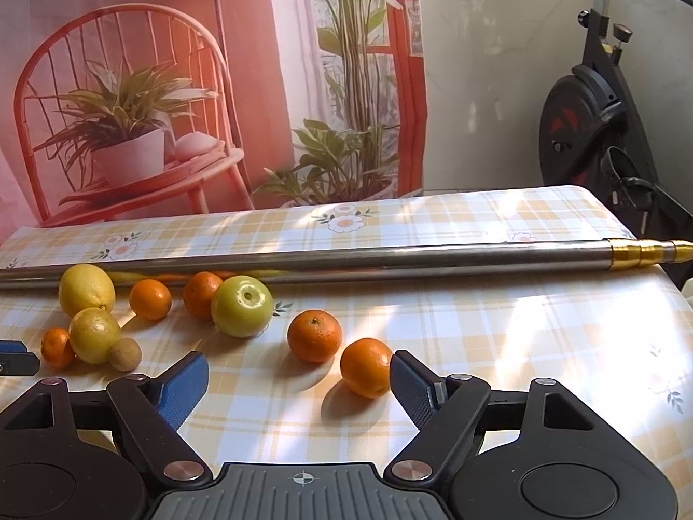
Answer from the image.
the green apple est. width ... 5 centimeters
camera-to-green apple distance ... 28 centimeters
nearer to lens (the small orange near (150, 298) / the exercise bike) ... The small orange
